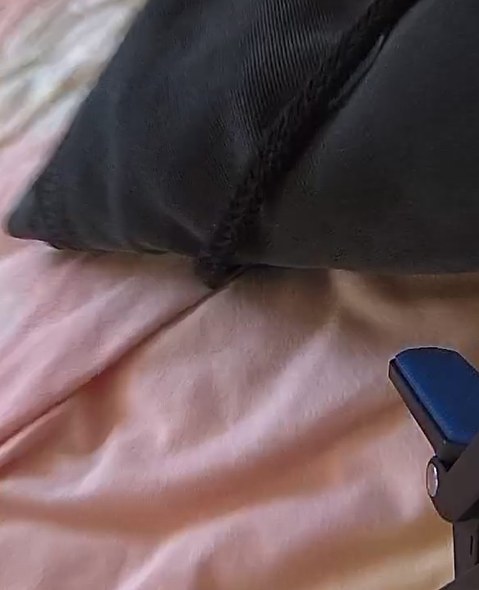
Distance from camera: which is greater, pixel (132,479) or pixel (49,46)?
pixel (49,46)
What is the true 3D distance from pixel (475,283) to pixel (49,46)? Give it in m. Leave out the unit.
0.392
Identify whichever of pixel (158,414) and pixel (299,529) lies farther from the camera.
pixel (158,414)
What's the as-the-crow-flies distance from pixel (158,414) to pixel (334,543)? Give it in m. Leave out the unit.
0.067
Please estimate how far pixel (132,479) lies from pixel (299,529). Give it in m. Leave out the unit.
0.051
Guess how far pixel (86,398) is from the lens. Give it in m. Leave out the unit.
0.196
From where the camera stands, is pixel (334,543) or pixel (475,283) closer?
pixel (334,543)
